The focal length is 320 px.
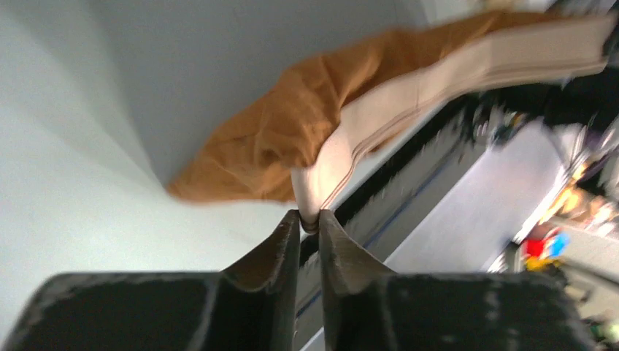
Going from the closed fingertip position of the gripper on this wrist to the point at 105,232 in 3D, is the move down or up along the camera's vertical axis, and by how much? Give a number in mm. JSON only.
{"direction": "down", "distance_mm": 23}

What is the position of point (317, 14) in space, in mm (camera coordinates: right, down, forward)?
(4, -137, 265)

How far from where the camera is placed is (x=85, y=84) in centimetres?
19.1

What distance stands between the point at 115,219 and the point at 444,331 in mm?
254

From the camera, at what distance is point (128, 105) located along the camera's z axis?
0.684ft

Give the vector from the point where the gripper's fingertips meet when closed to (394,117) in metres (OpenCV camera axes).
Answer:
(0.061, -0.061, 0.078)

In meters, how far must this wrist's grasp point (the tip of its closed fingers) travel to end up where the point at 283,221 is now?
0.027

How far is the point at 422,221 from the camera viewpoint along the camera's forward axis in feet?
1.603

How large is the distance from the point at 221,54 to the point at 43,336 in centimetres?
23.1

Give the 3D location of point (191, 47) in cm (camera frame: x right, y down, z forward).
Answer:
(-8.4, -9.0, 21.8)

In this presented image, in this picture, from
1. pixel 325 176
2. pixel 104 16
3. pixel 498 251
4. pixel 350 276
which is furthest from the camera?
pixel 498 251

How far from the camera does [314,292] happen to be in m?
0.393

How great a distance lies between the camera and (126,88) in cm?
20.5

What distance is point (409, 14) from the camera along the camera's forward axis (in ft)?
1.071

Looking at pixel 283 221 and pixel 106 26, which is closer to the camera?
pixel 283 221

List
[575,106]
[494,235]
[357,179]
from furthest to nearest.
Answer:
1. [494,235]
2. [575,106]
3. [357,179]

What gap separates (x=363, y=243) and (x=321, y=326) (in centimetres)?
12.8

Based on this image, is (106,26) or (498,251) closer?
(106,26)

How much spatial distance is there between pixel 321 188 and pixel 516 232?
832 millimetres

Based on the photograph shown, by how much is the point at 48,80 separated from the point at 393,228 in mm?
398

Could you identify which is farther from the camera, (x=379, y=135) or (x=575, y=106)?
(x=575, y=106)

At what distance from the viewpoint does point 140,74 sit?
0.206 m

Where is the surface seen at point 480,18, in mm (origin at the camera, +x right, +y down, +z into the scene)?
(126, -118, 233)

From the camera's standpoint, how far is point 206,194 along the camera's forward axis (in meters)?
0.250

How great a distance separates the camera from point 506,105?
484mm

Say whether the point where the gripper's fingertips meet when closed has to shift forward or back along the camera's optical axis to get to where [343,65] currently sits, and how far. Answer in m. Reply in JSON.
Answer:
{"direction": "forward", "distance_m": 0.054}

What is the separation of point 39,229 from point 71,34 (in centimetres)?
12.6
